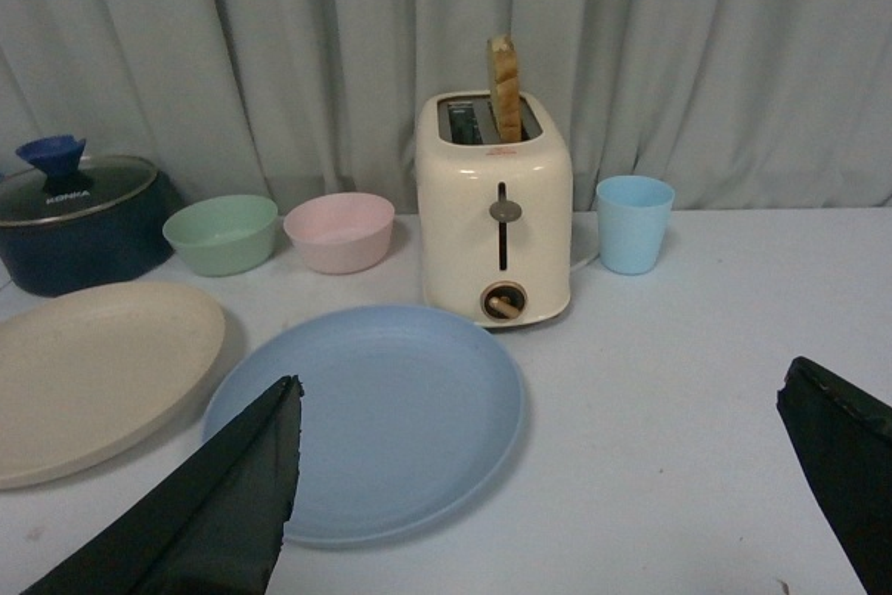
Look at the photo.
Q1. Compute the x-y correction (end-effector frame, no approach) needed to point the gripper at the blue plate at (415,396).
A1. 51 millimeters to the left, then 258 millimeters down

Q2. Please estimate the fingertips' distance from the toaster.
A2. 358 millimeters

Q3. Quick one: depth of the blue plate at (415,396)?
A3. 455 millimeters

